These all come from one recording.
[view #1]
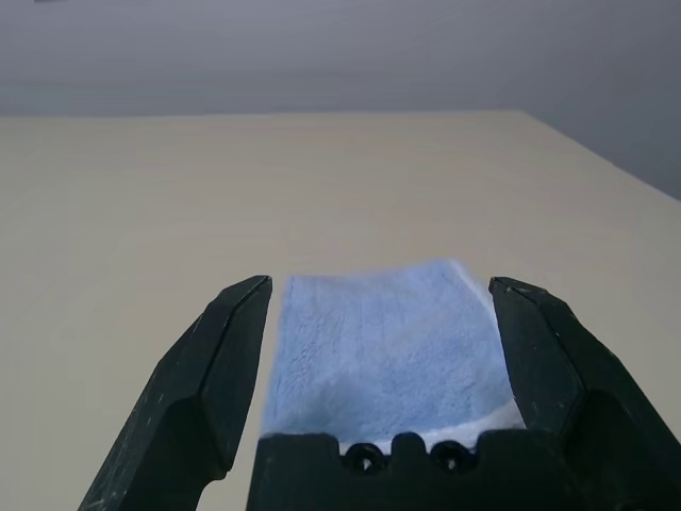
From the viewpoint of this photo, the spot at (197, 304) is 11.3 inches away.
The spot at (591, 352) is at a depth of 3.3 inches.
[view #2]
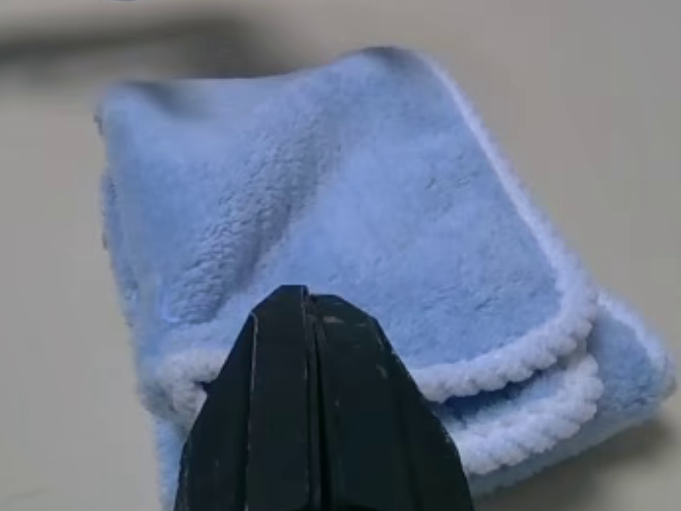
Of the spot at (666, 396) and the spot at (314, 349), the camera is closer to the spot at (314, 349).
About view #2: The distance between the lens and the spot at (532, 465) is 8.4 inches.
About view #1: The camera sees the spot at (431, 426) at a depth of 7.9 inches.
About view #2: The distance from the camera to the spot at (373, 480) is 3.4 inches.
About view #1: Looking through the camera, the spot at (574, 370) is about 3.1 inches away.
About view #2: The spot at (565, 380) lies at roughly 8.4 inches from the camera.
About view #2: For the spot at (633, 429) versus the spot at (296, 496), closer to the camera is the spot at (296, 496).
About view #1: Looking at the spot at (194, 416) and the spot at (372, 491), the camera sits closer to the spot at (372, 491).
